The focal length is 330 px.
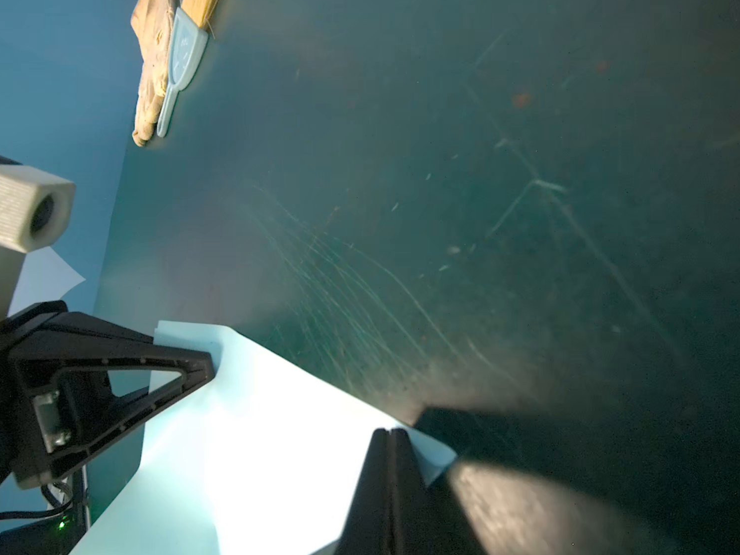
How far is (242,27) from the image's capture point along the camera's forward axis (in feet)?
0.789

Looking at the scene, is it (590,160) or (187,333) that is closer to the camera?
(590,160)

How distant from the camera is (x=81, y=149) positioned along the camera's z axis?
556 mm

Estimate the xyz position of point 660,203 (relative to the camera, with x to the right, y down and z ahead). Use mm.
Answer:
(58, -14, 64)

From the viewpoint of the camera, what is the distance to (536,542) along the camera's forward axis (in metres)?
0.074

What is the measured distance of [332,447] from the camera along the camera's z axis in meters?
0.122

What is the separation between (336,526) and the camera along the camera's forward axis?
117mm

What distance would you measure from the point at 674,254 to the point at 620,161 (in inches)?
0.83

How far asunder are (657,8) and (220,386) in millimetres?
214

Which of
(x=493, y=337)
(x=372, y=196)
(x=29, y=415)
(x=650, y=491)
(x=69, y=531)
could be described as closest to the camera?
(x=650, y=491)

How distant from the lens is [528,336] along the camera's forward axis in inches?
3.13

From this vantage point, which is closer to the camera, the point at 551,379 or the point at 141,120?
the point at 551,379

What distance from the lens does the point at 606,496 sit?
0.066 meters

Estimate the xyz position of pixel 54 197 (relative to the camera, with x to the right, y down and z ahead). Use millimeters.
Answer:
(-142, -34, 154)

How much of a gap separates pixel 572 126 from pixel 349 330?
89mm

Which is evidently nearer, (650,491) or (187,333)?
(650,491)

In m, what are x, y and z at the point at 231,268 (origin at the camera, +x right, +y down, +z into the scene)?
(-0.083, -0.006, 0.204)

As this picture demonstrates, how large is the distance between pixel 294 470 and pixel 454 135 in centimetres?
12.8

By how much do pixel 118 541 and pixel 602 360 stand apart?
0.223 meters

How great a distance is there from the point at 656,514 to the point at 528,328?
0.122 feet

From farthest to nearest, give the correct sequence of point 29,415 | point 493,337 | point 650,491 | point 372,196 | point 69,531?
1. point 69,531
2. point 29,415
3. point 372,196
4. point 493,337
5. point 650,491

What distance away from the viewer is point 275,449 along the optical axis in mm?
145

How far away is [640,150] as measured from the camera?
68mm
